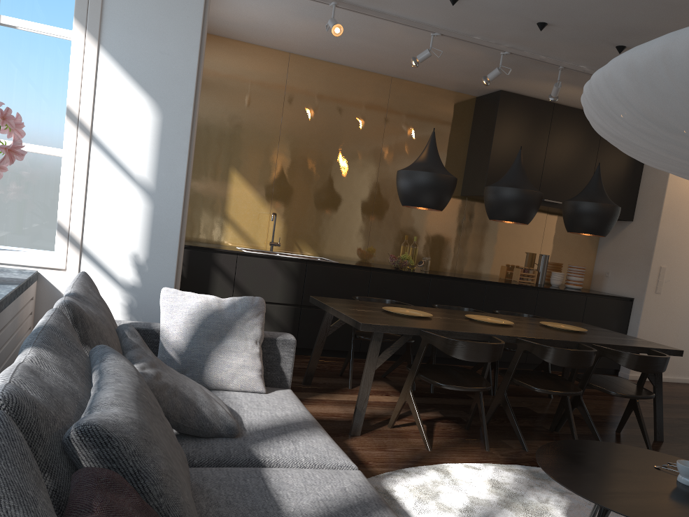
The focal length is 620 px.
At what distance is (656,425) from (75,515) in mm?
4520

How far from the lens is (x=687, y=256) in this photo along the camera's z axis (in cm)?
684

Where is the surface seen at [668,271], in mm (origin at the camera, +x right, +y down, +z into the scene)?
(3539, 140, 6778)

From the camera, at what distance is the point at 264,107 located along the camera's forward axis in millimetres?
6038

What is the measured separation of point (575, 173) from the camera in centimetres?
670

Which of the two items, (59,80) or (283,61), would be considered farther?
(59,80)

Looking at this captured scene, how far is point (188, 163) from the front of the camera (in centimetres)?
324

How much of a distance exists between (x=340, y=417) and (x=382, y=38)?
3.13 metres

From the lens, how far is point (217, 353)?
2.63 m

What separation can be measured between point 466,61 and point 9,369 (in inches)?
201

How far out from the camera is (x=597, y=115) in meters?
1.57

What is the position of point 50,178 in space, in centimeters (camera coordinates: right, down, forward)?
(-907, -244, 1927)

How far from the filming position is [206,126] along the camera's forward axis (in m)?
5.88

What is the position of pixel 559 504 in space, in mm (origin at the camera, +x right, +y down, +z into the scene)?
(1064, 1210, 2975)

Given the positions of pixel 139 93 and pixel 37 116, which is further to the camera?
pixel 37 116

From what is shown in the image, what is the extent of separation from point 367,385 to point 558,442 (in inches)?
55.4

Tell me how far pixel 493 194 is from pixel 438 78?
2306mm

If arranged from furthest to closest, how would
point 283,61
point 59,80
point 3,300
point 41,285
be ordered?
1. point 59,80
2. point 283,61
3. point 41,285
4. point 3,300

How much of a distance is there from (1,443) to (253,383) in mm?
1918

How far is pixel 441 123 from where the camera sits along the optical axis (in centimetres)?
666

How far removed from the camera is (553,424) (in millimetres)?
4254

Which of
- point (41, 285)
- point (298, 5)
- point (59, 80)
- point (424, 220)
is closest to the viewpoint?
point (41, 285)

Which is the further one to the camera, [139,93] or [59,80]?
[59,80]
